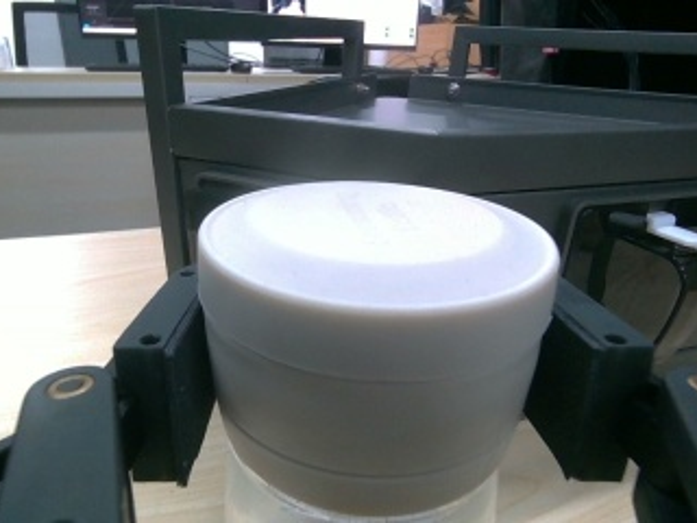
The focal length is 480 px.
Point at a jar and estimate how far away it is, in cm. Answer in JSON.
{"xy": [377, 327], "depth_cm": 6.1}
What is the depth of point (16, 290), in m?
0.388
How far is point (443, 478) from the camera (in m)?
0.074
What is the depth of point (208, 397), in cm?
8.9
